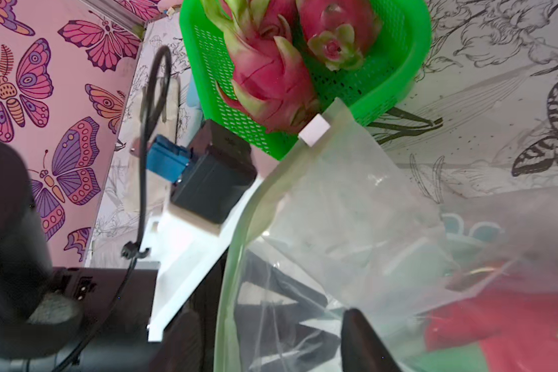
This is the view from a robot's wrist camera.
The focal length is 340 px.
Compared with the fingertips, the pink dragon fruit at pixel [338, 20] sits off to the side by 7.3 cm right.
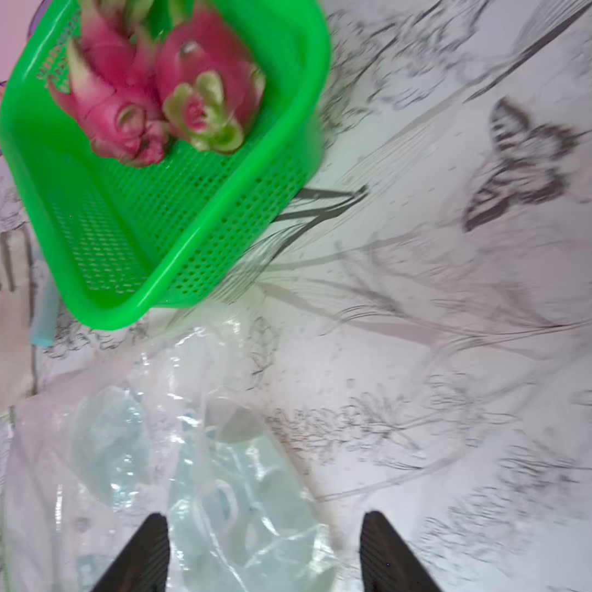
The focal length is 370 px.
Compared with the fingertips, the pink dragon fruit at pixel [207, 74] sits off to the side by 4.4 cm left.
